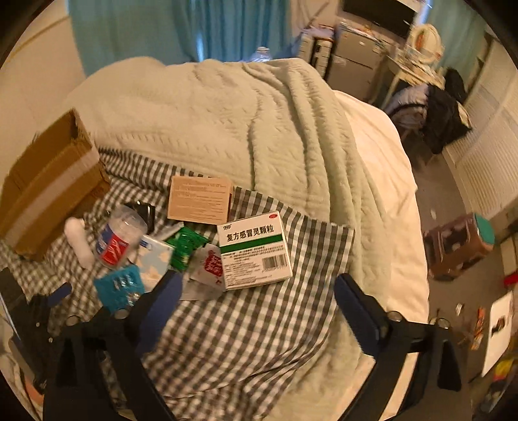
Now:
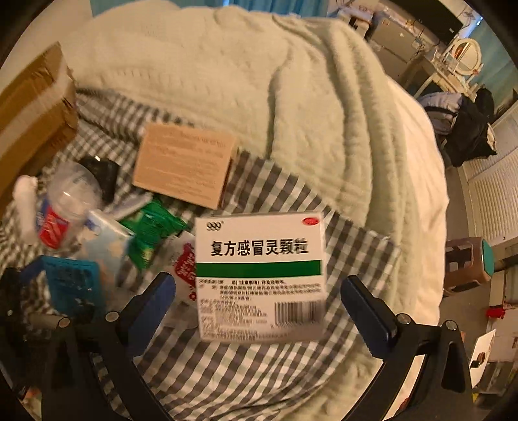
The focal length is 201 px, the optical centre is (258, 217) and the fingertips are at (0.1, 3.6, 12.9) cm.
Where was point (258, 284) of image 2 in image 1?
[252, 250]
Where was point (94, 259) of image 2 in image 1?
[147, 267]
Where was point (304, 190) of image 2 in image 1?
[279, 205]
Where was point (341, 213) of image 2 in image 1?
[309, 216]
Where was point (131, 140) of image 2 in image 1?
[159, 189]
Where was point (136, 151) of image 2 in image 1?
[164, 196]
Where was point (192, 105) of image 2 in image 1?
[198, 160]
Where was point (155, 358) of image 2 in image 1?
[195, 328]
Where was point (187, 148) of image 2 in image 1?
[202, 191]
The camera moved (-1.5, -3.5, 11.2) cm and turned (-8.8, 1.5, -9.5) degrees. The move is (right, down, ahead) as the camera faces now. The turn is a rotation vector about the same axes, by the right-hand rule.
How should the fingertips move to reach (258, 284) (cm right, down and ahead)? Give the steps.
Match in image 1: (252, 250)
Lens distortion: small
With the camera's turn undone = (252, 250) rotated by (8.8, -1.5, 9.5) degrees = (244, 217)
Shift in y = 217 - 284 = -67 px
Pixels from centre = 217 - 217 = 0 px
Depth = (focal length * move down - pixels from centre * move ahead) / shift = (201 * (-3.5) - 0 * 11.2) / (-67) = (-703.5 - 0) / (-67) = -703.5 / (-67) = 10.5 cm
Right of the camera ~ 0.0 cm
Down from the camera ~ 3.7 cm
From the fingertips = (right, down, depth) - fingertips = (0.0, 3.7, 10.5) - (0.1, 3.6, 12.9) = (-0.1, 0.1, -2.4) cm
Is that point where the fingertips would close? yes
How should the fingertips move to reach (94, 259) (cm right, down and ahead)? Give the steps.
Match in image 1: (147, 267)
Lens distortion: too large to triangulate
Depth by eye ~ 14.0 cm
Right of the camera ~ -15.7 cm
Down from the camera ~ 4.0 cm
From the fingertips = (right, down, depth) - fingertips = (-15.7, 4.0, 14.0) - (0.1, 3.6, 12.9) = (-15.8, 0.4, 1.1) cm
Is that point where the fingertips would close? no
